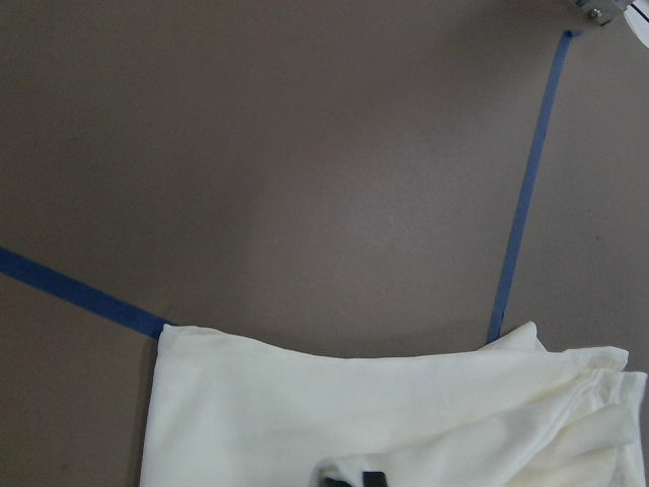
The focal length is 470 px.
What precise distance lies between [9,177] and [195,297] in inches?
3.95

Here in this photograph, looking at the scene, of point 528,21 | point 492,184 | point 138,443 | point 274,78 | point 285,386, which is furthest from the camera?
point 528,21

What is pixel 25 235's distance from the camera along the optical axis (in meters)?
0.213

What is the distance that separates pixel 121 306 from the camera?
22.2 centimetres

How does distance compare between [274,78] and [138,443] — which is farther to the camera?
[274,78]

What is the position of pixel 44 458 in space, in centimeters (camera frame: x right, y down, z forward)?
(-11.9, 9.0, 19.8)

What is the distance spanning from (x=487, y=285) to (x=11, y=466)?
269 millimetres

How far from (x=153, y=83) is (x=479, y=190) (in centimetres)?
21.4

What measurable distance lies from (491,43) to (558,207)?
13.4 centimetres

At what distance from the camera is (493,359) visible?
0.940 feet

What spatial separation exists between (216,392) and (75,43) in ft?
0.622

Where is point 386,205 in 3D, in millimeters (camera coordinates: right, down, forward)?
(38, -25, 291)

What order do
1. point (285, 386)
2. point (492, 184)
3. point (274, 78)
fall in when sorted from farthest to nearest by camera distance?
point (492, 184), point (274, 78), point (285, 386)

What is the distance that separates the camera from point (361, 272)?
27.4cm

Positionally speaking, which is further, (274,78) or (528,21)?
(528,21)

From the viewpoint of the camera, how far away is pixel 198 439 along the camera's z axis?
21.8 cm

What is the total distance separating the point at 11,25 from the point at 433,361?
0.924 ft

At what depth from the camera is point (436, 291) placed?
0.955 feet

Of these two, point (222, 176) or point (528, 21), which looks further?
point (528, 21)

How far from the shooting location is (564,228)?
0.346m

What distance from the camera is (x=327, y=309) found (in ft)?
0.855

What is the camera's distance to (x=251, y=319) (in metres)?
0.244

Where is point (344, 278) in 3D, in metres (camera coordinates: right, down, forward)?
(0.011, 0.018, 0.269)
